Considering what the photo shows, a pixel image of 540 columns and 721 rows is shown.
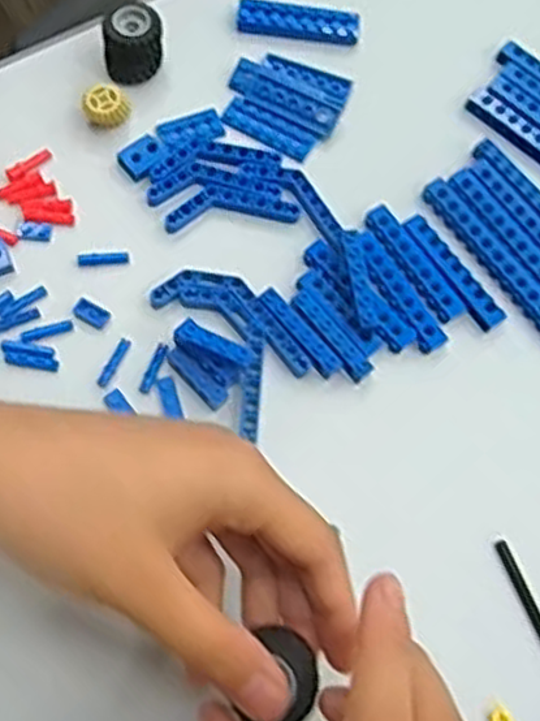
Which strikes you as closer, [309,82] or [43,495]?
[43,495]

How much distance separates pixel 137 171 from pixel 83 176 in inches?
1.03

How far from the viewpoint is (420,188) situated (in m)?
0.427

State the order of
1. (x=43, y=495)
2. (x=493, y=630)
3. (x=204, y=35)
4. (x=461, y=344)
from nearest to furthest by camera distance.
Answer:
(x=43, y=495) < (x=493, y=630) < (x=461, y=344) < (x=204, y=35)

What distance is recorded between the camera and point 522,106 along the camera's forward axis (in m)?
0.448

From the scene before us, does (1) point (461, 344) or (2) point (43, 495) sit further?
(1) point (461, 344)

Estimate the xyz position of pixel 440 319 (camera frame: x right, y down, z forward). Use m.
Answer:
(0.077, -0.019, 0.409)

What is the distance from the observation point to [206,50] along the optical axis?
1.461 feet

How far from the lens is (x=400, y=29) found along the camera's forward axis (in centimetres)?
46.1

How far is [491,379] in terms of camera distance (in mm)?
402

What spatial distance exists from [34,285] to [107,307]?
1.37 inches

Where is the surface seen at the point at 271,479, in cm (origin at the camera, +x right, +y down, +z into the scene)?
(0.0, 3.8, 28.7)

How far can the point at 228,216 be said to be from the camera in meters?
0.413

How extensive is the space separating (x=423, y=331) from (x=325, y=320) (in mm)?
45

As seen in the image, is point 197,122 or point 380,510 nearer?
point 380,510

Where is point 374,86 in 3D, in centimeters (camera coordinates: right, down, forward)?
(5.3, -14.0, 44.7)

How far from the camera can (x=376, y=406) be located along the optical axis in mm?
391

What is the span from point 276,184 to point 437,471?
150 mm

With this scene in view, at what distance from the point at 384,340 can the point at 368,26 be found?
0.576 feet

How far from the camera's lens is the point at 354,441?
0.385 m

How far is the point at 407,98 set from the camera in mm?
446

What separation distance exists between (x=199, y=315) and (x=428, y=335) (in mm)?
103

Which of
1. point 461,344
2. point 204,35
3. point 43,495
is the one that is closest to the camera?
point 43,495
